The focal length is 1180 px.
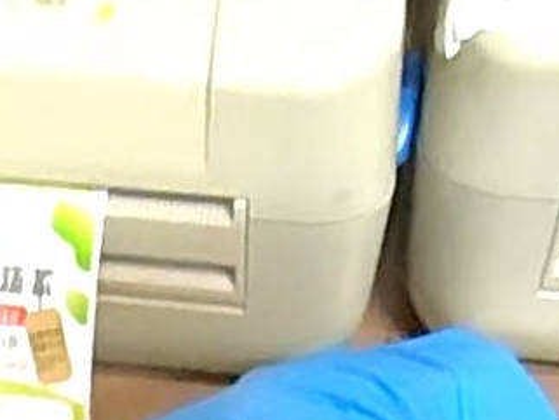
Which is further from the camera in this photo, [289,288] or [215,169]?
[289,288]

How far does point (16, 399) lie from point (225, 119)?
9.3 cm

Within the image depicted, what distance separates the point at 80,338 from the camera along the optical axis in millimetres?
300

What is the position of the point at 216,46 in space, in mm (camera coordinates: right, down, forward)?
(-15, -39, 280)

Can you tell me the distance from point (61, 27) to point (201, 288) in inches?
3.25

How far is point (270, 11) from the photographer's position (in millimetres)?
283

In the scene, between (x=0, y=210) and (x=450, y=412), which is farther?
(x=0, y=210)

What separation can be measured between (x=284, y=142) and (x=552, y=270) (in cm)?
9.1

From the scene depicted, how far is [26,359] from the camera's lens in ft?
0.99

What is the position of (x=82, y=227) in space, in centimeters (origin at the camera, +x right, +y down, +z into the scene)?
(-5.1, 0.4, 30.0)

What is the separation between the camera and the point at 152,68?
0.28 metres

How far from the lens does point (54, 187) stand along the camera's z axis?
303 millimetres

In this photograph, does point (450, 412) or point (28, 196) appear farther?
point (28, 196)

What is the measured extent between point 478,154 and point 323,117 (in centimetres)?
4.6

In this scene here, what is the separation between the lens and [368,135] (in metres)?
0.29

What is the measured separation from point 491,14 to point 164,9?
79 millimetres

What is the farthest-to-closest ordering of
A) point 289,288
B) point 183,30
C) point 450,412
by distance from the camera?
point 289,288
point 183,30
point 450,412

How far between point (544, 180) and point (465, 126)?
0.080ft

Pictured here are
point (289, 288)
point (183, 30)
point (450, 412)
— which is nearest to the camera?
point (450, 412)

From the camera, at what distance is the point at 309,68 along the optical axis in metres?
0.28

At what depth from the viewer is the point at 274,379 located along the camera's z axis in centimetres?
26.4

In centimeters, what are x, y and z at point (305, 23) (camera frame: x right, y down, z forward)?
(0.6, -4.5, 28.4)

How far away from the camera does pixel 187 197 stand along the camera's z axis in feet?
0.98
